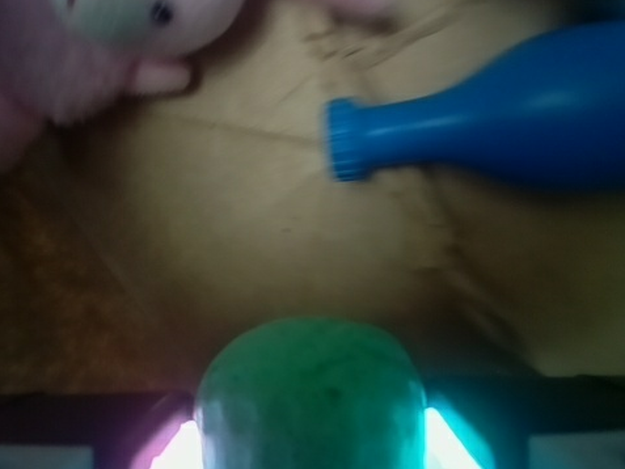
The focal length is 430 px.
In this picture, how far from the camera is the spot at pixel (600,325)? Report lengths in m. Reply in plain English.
Along the camera's viewing axis, the spot at pixel (600,325) is 0.103 m out.
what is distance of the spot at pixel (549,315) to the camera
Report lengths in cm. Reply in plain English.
The depth of the spot at pixel (549,315) is 10.5 cm.
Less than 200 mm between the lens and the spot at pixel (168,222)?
Yep
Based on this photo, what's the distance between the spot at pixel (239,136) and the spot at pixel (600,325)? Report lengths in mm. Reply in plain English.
The distance of the spot at pixel (239,136) from the spot at pixel (600,325) is about 102 mm.
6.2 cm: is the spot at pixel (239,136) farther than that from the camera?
Yep
